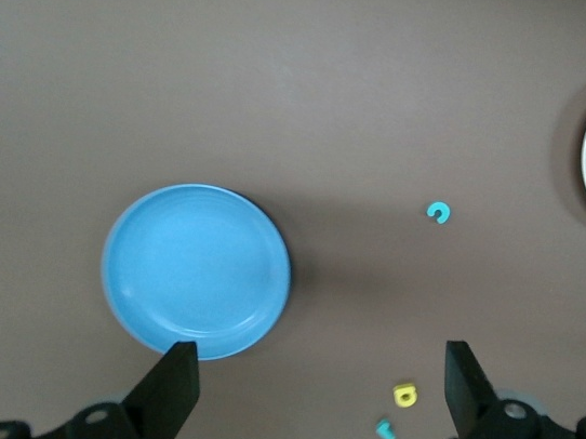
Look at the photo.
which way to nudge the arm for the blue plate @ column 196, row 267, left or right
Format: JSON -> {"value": "left"}
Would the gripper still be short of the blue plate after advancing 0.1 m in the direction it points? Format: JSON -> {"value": true}
